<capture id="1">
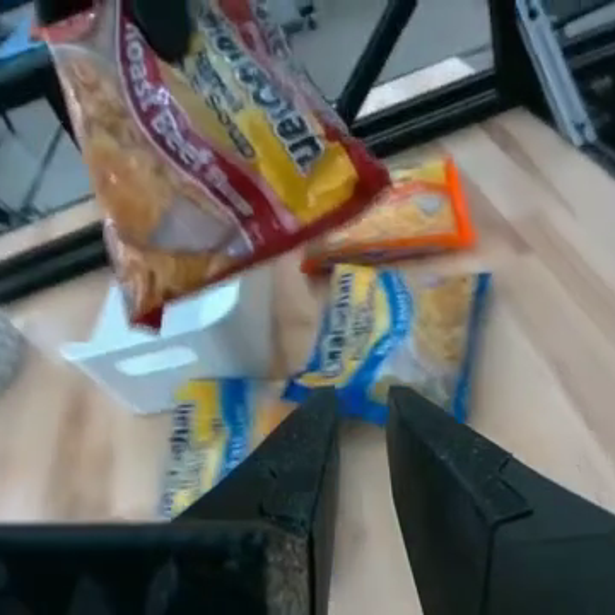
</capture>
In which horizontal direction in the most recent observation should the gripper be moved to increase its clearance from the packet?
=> left
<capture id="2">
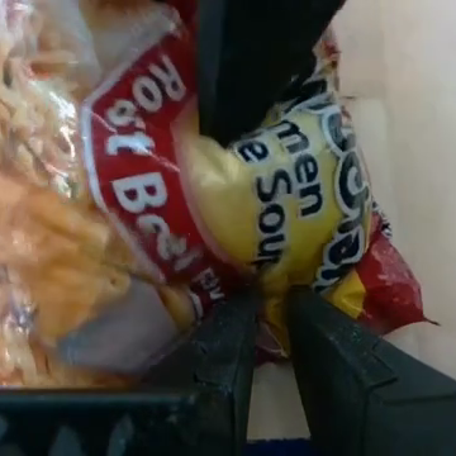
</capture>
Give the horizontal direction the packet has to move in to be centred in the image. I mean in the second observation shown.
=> right
